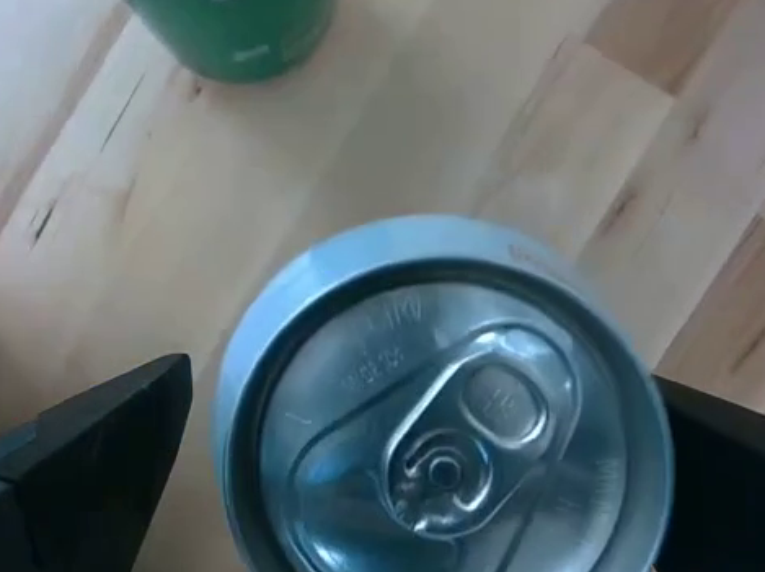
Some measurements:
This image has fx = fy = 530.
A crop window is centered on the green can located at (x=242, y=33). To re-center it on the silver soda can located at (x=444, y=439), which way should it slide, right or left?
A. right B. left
A

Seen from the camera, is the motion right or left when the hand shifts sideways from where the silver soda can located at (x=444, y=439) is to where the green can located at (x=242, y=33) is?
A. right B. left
B

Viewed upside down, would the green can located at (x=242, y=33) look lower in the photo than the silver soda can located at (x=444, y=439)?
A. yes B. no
A

